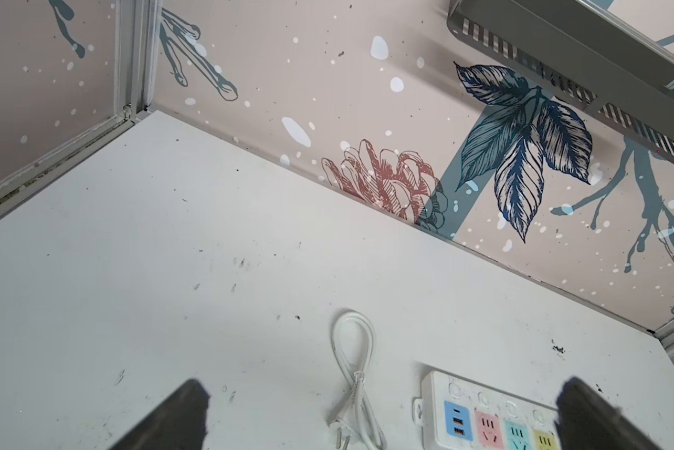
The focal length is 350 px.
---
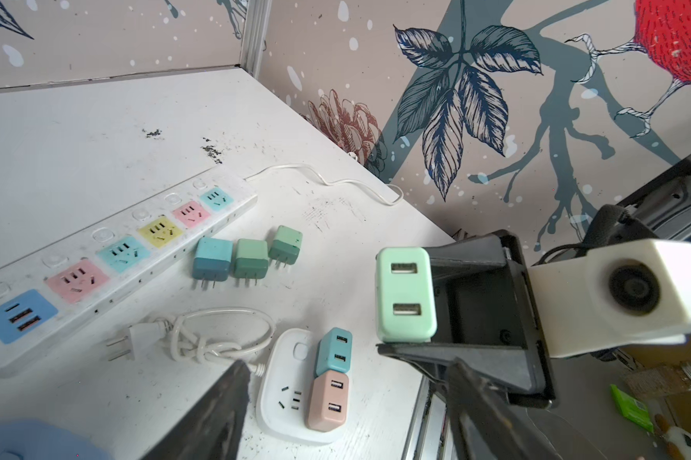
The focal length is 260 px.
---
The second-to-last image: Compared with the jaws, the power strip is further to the right in the image.
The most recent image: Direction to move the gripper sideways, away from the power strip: right.
